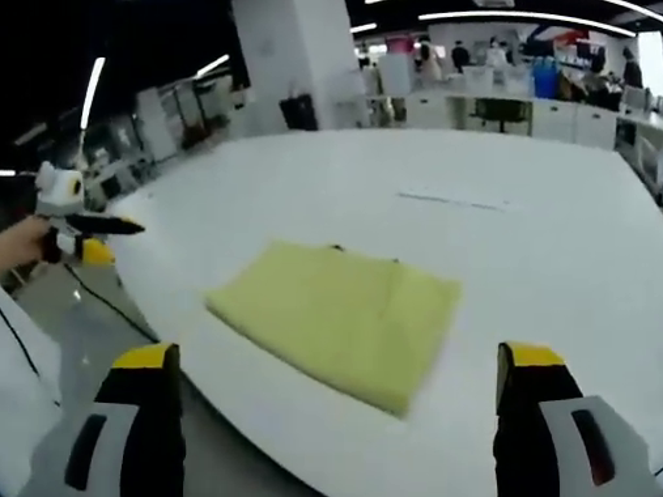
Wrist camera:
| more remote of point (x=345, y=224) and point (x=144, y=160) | point (x=144, y=160) |
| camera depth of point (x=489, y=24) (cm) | 464 |
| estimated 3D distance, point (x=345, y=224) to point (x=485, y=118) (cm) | 313 |
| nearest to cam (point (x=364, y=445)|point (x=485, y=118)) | point (x=364, y=445) |
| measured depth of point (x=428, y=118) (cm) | 219 |
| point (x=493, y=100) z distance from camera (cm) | 250 |
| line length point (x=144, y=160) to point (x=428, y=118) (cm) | 566 |
